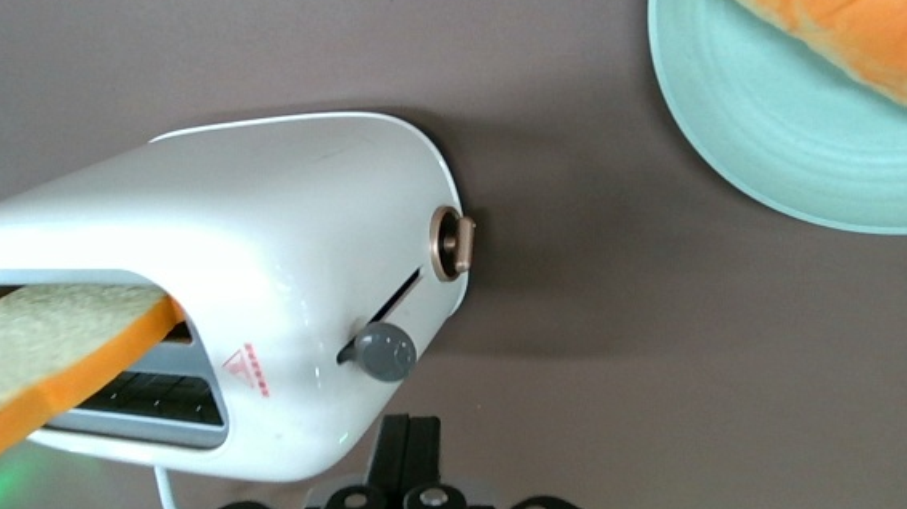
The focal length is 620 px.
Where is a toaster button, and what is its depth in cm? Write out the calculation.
Pixel: (383, 351)
Endpoints: (359, 332), (409, 369)
Apparent size = sqrt((409 - 359)**2 + (369 - 332)**2) = 62 px
Real size ~ 2.3 cm
Distance from the camera = focal length * real size / apparent size = 620 * 2.3 / 62 = 23.0 cm
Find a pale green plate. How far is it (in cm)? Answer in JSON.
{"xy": [737, 136], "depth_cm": 28.2}
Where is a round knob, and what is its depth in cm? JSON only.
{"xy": [451, 244], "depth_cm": 31.8}
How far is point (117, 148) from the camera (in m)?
0.427
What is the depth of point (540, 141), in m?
0.326
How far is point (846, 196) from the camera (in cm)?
27.4
